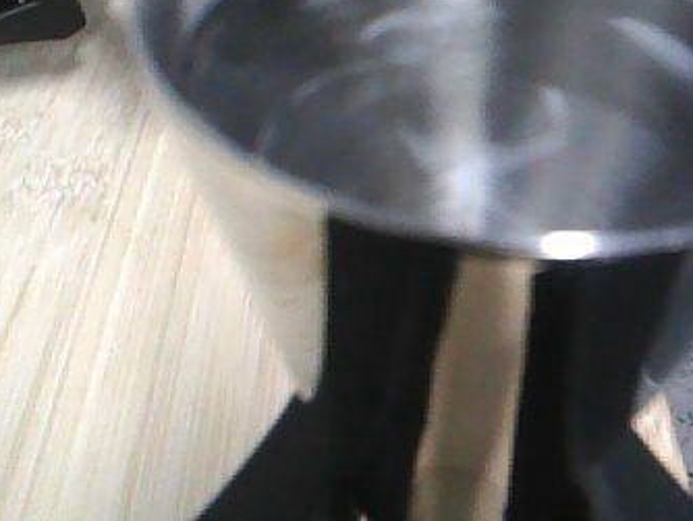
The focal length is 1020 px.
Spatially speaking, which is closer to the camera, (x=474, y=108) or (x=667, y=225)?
(x=667, y=225)

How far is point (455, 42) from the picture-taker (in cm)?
10.5

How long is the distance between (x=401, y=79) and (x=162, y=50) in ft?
0.100

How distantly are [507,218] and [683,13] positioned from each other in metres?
0.028

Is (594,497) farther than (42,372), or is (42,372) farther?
(42,372)

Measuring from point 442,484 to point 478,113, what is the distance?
42 mm

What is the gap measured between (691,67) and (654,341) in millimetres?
42

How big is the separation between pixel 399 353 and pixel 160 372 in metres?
0.144

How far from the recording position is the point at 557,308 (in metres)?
0.060

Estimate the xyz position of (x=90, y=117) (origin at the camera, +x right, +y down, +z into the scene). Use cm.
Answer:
(-6.3, -3.6, 25.9)

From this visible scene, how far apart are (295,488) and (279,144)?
0.035m

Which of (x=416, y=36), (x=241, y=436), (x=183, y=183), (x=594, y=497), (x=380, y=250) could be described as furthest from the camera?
(x=183, y=183)

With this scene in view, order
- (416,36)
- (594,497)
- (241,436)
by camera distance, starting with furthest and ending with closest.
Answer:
(241,436)
(416,36)
(594,497)

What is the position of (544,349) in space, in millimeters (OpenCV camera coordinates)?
(12, 6, 64)

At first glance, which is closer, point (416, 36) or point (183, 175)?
point (416, 36)

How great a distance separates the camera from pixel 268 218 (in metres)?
0.065

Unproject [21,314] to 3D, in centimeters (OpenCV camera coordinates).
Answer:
(-6.4, 1.0, 21.5)

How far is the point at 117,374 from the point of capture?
8.08 inches

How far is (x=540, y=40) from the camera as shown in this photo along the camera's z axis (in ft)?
0.338

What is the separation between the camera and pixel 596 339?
64mm

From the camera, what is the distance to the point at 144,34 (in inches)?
3.17

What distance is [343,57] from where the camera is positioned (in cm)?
10.4

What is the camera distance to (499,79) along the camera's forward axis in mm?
106
